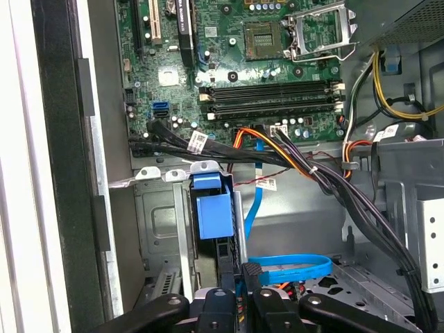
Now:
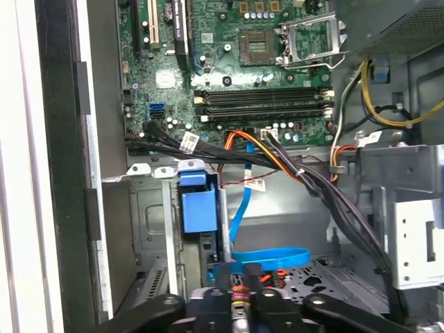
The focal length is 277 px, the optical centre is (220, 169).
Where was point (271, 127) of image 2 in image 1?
[280, 124]
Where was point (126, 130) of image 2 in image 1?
[129, 130]
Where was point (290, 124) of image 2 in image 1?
[299, 120]
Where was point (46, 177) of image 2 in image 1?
[49, 185]
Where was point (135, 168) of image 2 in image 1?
[144, 172]
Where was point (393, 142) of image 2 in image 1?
[407, 136]
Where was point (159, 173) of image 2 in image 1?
[170, 177]
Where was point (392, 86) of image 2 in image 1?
[403, 77]
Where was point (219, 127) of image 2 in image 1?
[226, 125]
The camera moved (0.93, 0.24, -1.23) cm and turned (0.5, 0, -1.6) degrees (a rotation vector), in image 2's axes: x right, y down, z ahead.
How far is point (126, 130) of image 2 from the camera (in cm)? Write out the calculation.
In image 1: (129, 130)
Lens distortion: small
Corrected for the turn = (129, 130) rotated by (-0.5, 0, 1.6) degrees = (130, 130)
Shift in x = 130 - 126 = 4 px, too small to triangulate
Estimated depth: about 30.9 cm
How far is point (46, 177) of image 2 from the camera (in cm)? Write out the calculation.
In image 1: (49, 185)
Lens distortion: small
Corrected for the turn = (49, 185) rotated by (-0.5, 0, 1.6) degrees = (49, 183)
Shift in y = 183 - 177 = 6 px, too small to triangulate
Estimated depth: about 15.8 cm
